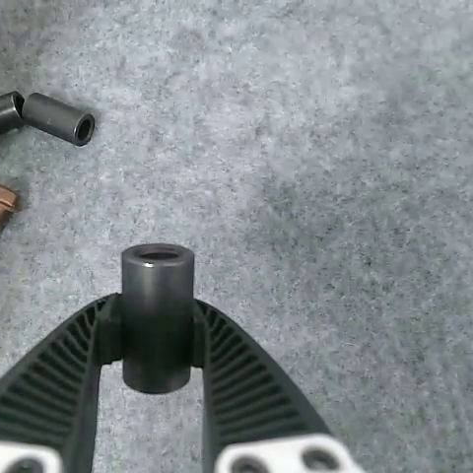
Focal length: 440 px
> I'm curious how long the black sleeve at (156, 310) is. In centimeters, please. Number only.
4.1
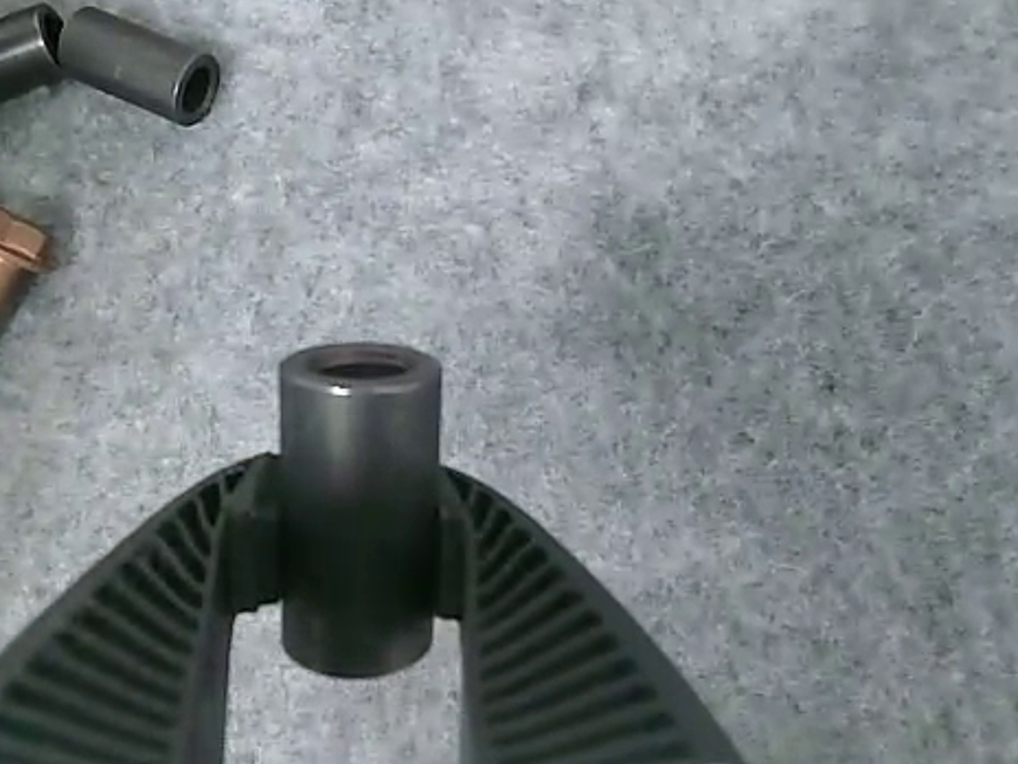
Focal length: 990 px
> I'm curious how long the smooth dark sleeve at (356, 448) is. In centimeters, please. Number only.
4.1
